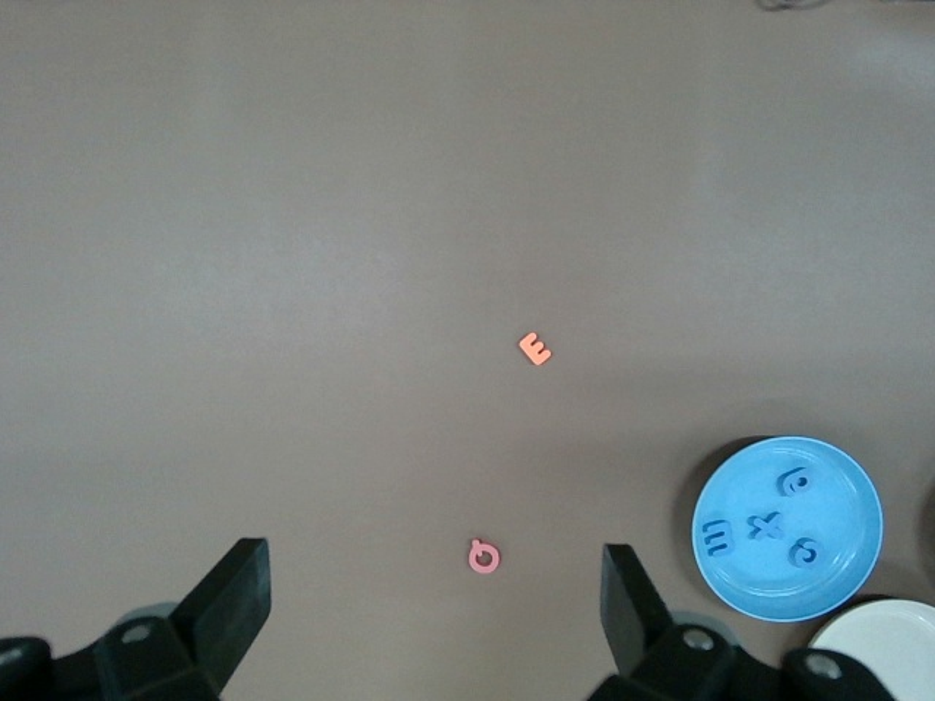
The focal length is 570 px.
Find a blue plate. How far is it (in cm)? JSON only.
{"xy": [850, 511], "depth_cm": 59.7}
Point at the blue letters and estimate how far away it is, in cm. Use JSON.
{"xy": [763, 526], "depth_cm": 60.4}
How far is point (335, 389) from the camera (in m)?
0.61
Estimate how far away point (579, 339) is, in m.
0.60
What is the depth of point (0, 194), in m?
0.60
